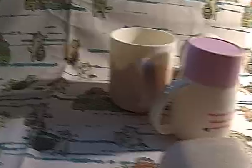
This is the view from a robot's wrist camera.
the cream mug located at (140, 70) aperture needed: 0.075 m
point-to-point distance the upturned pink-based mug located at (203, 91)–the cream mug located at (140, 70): 0.075 m
